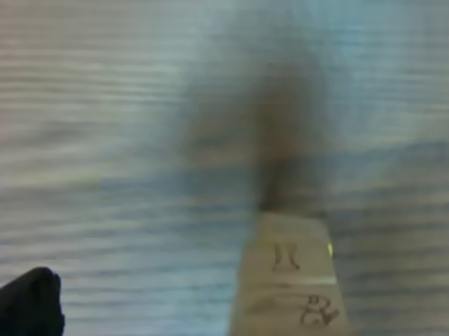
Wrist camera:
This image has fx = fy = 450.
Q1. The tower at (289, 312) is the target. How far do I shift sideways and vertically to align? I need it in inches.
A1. right 0.2 and down 0.8

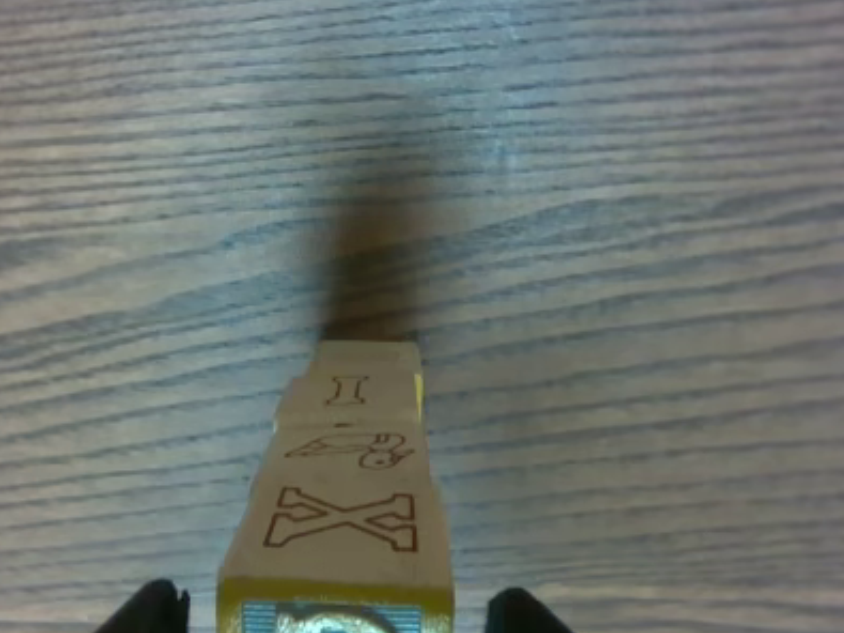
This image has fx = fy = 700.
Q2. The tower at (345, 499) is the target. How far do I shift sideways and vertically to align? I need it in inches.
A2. left 0.1 and up 0.3

